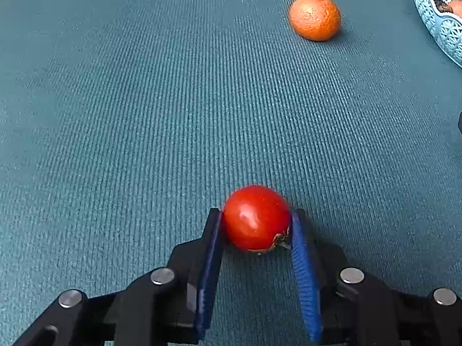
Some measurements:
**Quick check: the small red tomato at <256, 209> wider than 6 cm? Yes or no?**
No

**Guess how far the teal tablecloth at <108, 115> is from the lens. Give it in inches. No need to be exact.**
6 in

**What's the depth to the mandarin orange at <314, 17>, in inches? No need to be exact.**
8 in

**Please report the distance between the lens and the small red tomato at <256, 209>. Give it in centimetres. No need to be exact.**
11 cm

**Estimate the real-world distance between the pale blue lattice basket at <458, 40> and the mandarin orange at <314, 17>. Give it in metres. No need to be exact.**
0.14 m

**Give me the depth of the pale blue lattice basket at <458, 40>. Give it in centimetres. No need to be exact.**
22 cm

